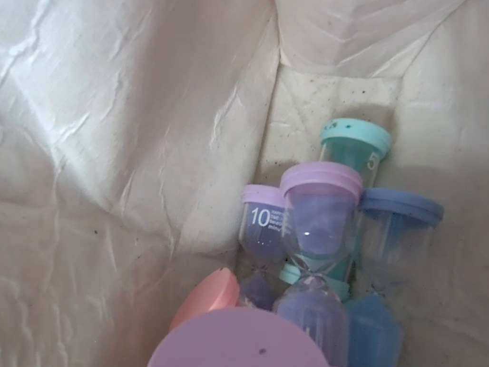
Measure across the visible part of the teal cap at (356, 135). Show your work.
Real size ≈ 4.0 cm
Opposite edges: (322, 127), (390, 143)
Apparent size = √((390 - 322)² + (143 - 127)²) = 70 px
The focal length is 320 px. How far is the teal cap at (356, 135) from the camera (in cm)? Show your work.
Distance = focal length × real size / apparent size = 320 × 4.0 / 70 = 18.3 cm
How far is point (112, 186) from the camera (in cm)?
13.3
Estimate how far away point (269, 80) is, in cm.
21.8
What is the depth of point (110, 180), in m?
0.131
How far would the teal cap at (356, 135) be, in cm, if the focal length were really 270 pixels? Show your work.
Distance = focal length × real size / apparent size = 270 × 4.0 / 70 = 15.4 cm
